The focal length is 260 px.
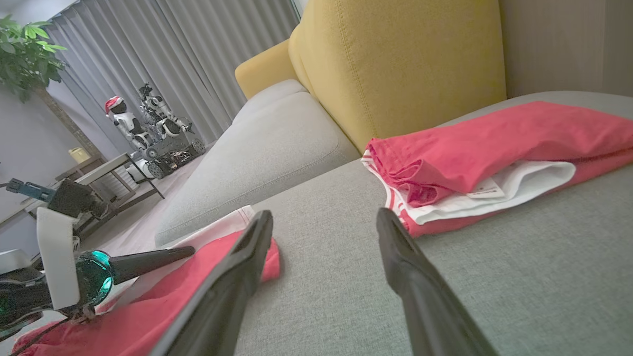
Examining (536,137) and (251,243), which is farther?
(536,137)

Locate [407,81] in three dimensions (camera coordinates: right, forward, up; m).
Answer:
(0.164, 0.480, 0.174)

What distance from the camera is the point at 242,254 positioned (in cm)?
8.3

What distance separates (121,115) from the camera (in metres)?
3.20

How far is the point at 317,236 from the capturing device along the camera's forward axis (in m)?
0.26

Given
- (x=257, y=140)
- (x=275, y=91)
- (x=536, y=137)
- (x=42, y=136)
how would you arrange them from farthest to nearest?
1. (x=42, y=136)
2. (x=275, y=91)
3. (x=257, y=140)
4. (x=536, y=137)

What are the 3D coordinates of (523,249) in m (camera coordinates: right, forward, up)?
(0.138, 0.164, -0.047)

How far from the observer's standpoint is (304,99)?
1.23 m

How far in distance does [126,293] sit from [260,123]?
2.799 ft

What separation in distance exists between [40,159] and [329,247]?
11.572 ft

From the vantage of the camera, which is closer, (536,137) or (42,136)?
(536,137)

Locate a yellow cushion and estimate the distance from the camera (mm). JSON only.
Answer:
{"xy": [395, 54], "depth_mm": 460}

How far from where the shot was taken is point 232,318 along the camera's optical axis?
0.07m

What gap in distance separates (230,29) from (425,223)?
146.96 inches

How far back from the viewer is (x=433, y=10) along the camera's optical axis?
0.44 m

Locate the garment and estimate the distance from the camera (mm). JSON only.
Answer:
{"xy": [126, 323], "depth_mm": 228}

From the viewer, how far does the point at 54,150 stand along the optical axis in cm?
265.8

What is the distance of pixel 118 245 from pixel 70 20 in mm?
3019

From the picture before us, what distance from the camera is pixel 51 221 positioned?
0.21 metres
